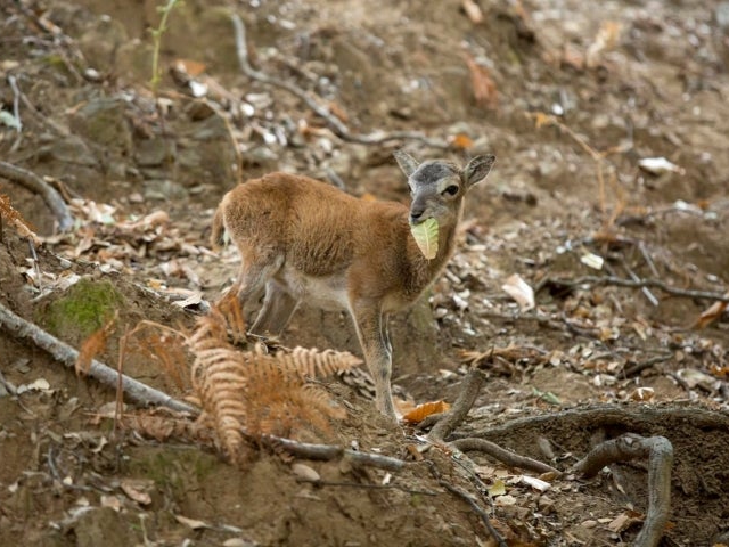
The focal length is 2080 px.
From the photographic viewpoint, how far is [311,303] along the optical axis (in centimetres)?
1980

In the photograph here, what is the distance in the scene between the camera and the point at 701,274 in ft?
91.8

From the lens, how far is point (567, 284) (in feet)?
82.7

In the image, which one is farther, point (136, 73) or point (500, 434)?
point (136, 73)

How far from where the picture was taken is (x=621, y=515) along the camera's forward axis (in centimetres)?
1475

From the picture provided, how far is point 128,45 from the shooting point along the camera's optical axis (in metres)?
27.1

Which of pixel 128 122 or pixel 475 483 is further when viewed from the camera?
pixel 128 122

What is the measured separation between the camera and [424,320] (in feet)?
72.1

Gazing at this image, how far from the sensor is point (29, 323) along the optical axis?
1298 centimetres

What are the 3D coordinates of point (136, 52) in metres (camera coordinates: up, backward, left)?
(2.87, -27.06, 2.98)

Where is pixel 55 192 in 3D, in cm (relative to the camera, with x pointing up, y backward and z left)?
(87, -2206, 329)

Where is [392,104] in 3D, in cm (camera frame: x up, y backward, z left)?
(251, -3083, -41)

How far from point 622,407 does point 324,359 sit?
197 inches

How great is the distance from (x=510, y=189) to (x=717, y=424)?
1285 centimetres

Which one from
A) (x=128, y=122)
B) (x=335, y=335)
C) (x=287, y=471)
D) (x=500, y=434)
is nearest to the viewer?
(x=287, y=471)

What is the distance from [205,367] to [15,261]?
2453 millimetres

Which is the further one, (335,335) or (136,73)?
(136,73)

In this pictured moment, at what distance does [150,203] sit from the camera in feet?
79.2

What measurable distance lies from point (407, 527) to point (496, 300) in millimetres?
11745

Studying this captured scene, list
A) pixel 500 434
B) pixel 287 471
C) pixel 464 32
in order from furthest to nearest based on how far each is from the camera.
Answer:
pixel 464 32 > pixel 500 434 > pixel 287 471

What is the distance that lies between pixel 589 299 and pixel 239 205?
7.49m

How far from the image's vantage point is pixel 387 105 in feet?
101

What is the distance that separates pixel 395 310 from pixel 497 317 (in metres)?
4.18
